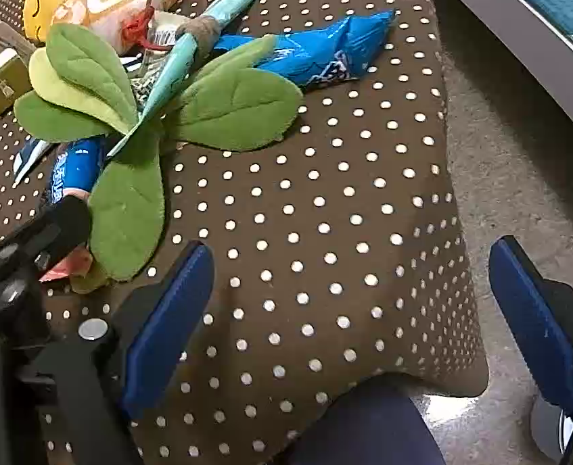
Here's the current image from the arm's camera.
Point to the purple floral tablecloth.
There isn't a purple floral tablecloth in this view.
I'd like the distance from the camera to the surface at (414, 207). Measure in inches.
5.7 inches or so.
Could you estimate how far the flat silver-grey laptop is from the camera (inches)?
I'd need a view that shows the flat silver-grey laptop, and this one doesn't.
